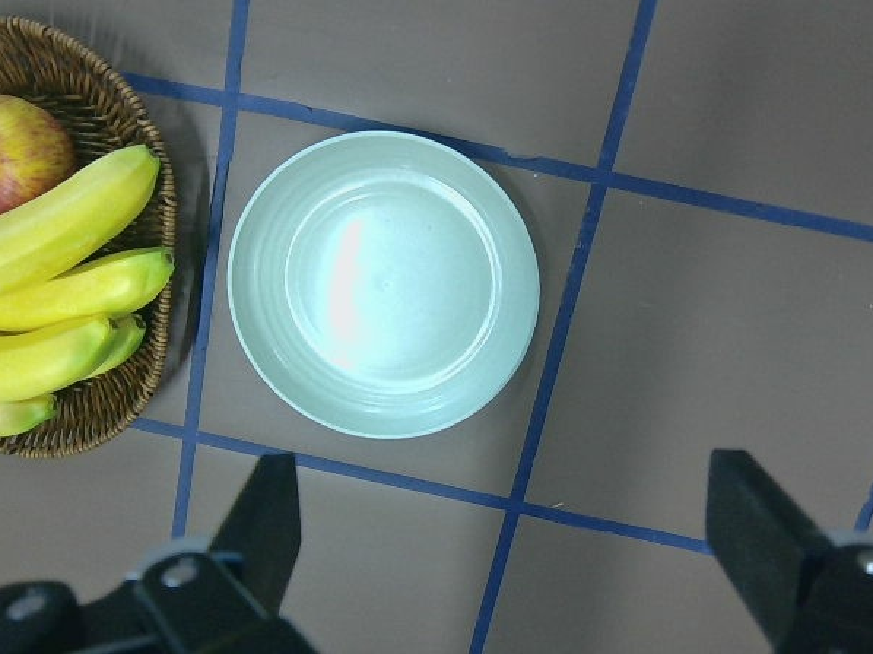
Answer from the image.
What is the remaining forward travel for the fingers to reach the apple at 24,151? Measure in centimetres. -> About 23.3 cm.
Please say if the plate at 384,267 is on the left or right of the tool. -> Left.
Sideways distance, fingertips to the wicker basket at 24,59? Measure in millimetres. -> Left 277 mm.
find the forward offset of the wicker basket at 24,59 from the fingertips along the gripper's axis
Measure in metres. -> About 0.279 m.
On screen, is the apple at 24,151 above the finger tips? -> Yes.
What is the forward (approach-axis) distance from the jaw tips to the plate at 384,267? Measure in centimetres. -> About 28.8 cm.
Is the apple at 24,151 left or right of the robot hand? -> Left.
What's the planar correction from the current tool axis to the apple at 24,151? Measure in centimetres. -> Left 25.5 cm and up 7.5 cm.
